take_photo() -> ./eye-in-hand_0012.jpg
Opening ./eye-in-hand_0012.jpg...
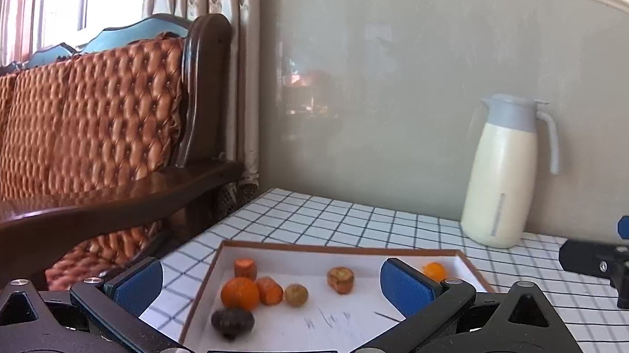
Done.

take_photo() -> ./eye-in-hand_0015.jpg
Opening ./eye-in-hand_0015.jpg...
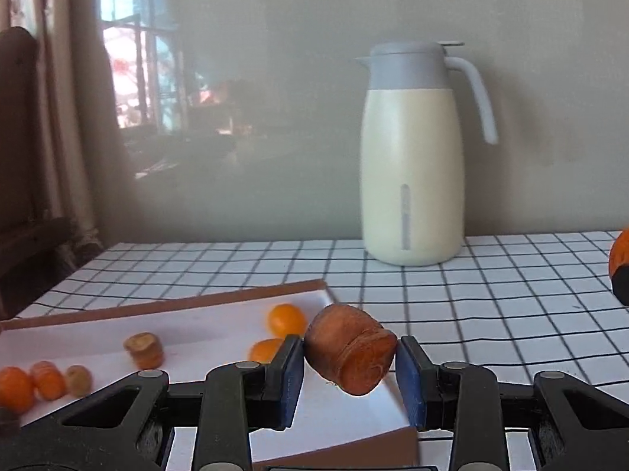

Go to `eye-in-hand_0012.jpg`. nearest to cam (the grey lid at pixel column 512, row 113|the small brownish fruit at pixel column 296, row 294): the small brownish fruit
